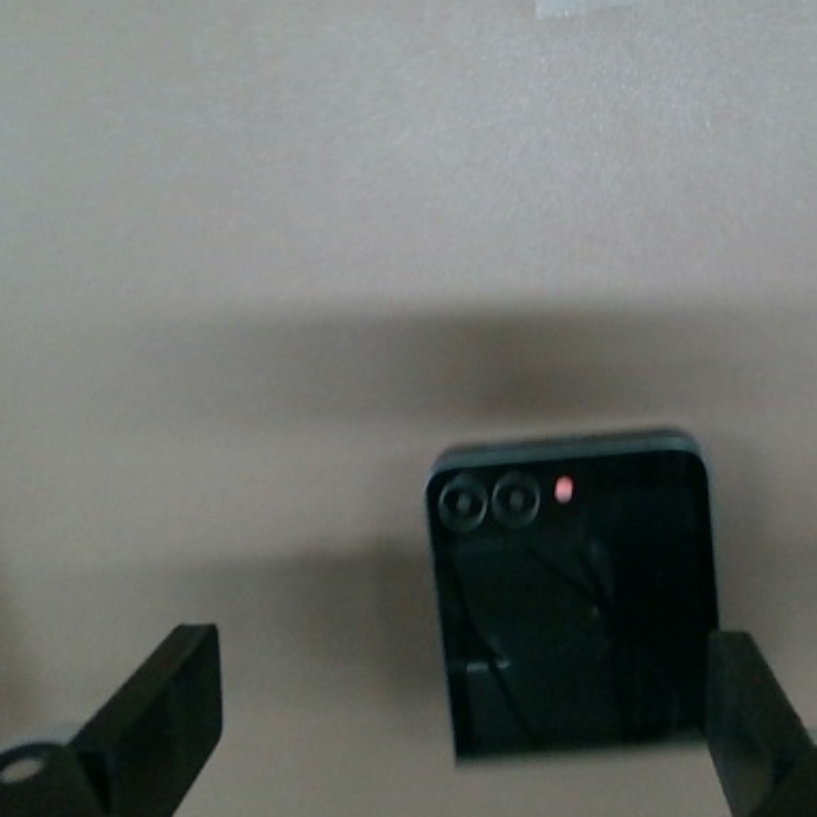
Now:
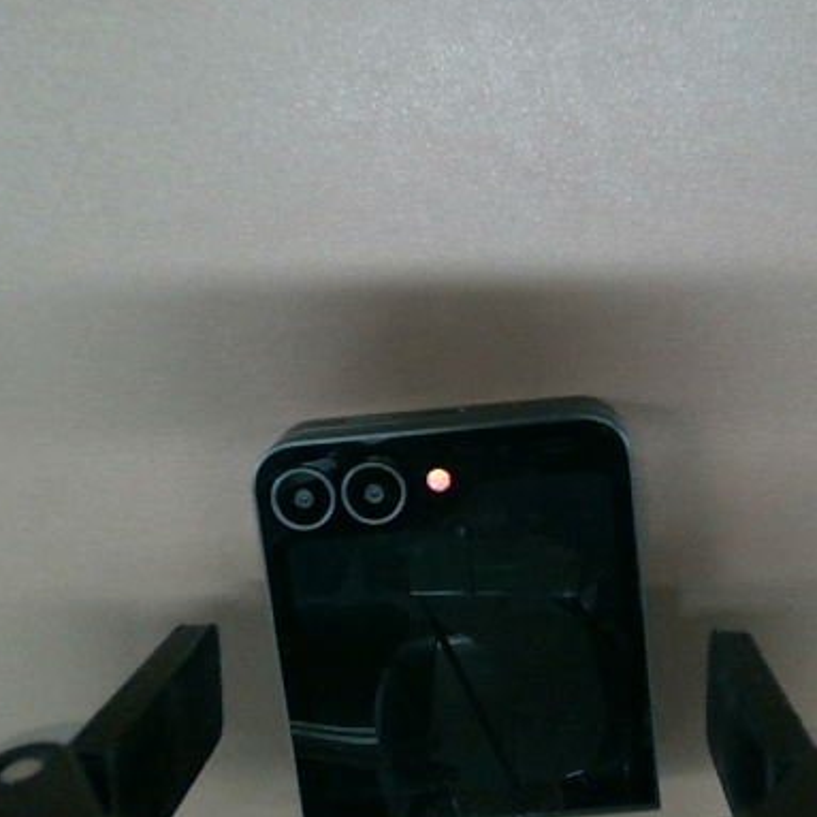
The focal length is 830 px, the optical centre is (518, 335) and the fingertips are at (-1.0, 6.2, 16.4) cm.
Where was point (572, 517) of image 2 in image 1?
[664, 518]
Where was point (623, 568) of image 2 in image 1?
[701, 556]
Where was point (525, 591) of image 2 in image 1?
[627, 571]
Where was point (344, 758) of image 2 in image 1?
[491, 701]
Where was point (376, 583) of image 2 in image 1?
[517, 565]
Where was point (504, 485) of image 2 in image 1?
[613, 495]
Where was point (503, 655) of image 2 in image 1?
[609, 619]
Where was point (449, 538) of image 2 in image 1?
[572, 534]
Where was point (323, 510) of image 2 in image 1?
[477, 514]
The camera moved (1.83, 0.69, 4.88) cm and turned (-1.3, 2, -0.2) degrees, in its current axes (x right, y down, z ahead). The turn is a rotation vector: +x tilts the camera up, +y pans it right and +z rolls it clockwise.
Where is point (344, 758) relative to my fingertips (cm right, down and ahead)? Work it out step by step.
Match in image 1: (491, 701)
Lens distortion: small
Without the rotation = (491, 701) rotated by (1.3, -2, 0.2) degrees = (461, 679)
Disparity in x = 461 − 344 = 117 px
Pixels from centre = 461 − 518 = -57 px
Depth = (focal length × move right − pixels from centre × move ahead) ÷ disparity = (830 × 1.83 − (-57) × 4.88) ÷ 117 = (1518.9 − (-278.16)) ÷ 117 = 1797.06 ÷ 117 = 15.4 cm
Right of the camera = (x − centre x) × depth ÷ focal length = (344 − 518) × 15.4 ÷ 830 = -3.2 cm
Down from the camera = (y − centre y) × depth ÷ focal length = (758 − 335) × 15.4 ÷ 830 = 7.8 cm
Offset = (right, down, depth) − fingertips = (-3.2, 7.8, 15.4) − (-1.0, 6.2, 16.4) = (-2.2, 1.6, -1.0) cm
Between the fingers? maybe
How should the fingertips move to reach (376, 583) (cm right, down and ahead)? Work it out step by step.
Match in image 1: (517, 565)
Lens distortion: small
Without the rotation = (517, 565) rotated by (1.3, -2, 0.2) degrees = (487, 545)
Disparity in x = 487 − 376 = 111 px
Pixels from centre = 487 − 518 = -31 px
Depth = (focal length × move right − pixels from centre × move ahead) ÷ disparity = (830 × 1.83 − (-31) × 4.88) ÷ 111 = (1518.9 − (-151.28)) ÷ 111 = 1670.18 ÷ 111 = 15.0 cm
Right of the camera = (x − centre x) × depth ÷ focal length = (376 − 518) × 15.0 ÷ 830 = -2.6 cm
Down from the camera = (y − centre y) × depth ÷ focal length = (583 − 335) × 15.0 ÷ 830 = 4.5 cm
Offset = (right, down, depth) − fingertips = (-2.6, 4.5, 15.0) − (-1.0, 6.2, 16.4) = (-1.6, -1.7, -1.4) cm
Between the fingers? no
